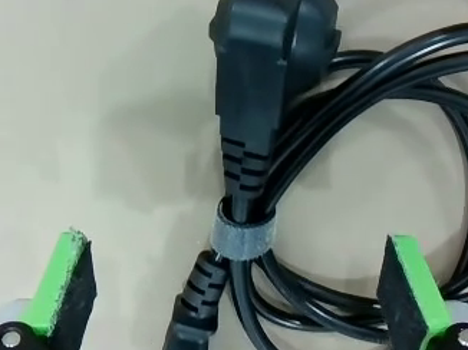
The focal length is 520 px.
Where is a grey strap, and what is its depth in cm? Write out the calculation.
Location: (244, 237)
Endpoints: (213, 229), (272, 243)
Size in pixels = sqrt((272 - 213)^2 + (243 - 229)^2) = 61 px
True size: about 1.9 cm
Depth = focal length * true size / size in pixels = 520 * 1.9 / 61 = 16.2 cm
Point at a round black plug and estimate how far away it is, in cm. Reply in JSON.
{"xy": [269, 27], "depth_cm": 11.8}
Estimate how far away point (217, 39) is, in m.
0.124
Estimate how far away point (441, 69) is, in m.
0.142
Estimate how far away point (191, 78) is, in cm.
16.8
